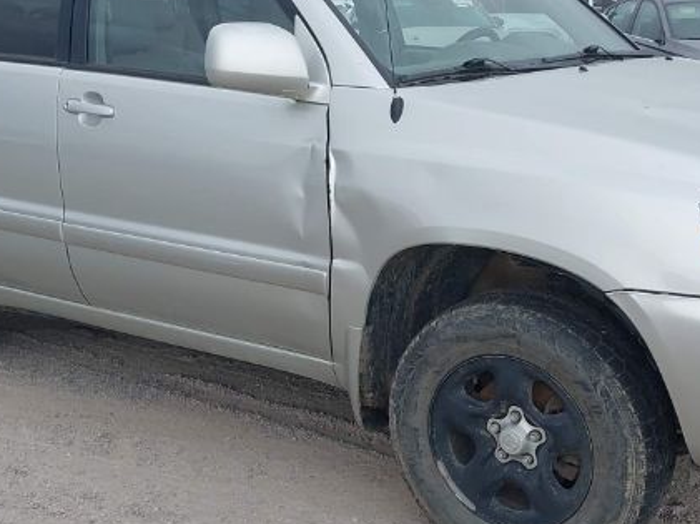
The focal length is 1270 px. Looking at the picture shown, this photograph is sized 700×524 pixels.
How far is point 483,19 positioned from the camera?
423cm

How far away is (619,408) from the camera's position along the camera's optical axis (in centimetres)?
321

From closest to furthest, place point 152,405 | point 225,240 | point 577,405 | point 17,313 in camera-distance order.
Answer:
point 577,405 < point 225,240 < point 152,405 < point 17,313

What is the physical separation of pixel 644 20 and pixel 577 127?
371 inches

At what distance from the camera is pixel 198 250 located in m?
4.02

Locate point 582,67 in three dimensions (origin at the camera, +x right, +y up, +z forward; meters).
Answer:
(0.75, 0.63, 4.11)

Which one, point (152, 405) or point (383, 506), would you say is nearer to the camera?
point (383, 506)

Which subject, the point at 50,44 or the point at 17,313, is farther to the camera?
the point at 17,313

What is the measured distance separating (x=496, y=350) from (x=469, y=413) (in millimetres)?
229

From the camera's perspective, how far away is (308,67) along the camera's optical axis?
3719 mm

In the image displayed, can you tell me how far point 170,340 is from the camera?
173 inches

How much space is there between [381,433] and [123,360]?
4.99 ft

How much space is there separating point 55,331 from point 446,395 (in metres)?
2.90

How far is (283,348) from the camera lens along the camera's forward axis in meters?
3.99

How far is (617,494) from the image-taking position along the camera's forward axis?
3.26 meters

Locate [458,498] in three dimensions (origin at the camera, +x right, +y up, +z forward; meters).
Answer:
(0.31, -0.67, 3.59)

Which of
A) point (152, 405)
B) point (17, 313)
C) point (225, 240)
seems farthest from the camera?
point (17, 313)

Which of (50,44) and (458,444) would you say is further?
(50,44)

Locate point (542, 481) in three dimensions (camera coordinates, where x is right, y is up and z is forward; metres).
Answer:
(0.53, -0.60, 3.44)

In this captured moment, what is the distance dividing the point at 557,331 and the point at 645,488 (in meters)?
0.46

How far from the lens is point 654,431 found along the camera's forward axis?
325 cm

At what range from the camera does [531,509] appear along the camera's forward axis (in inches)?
137

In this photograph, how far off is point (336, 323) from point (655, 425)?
100 cm
